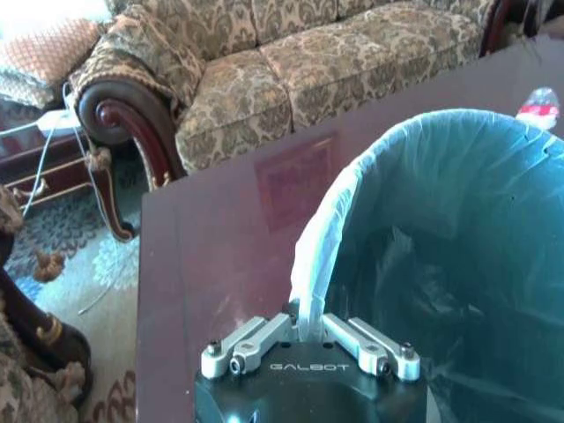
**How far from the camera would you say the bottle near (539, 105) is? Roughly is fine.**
77 centimetres

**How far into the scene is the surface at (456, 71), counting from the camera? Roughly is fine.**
109 centimetres

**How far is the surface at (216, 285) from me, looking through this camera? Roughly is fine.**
63 centimetres

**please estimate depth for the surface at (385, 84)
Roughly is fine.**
138 centimetres

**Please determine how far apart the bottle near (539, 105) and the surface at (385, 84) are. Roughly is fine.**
69 centimetres

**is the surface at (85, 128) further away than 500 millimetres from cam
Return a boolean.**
True

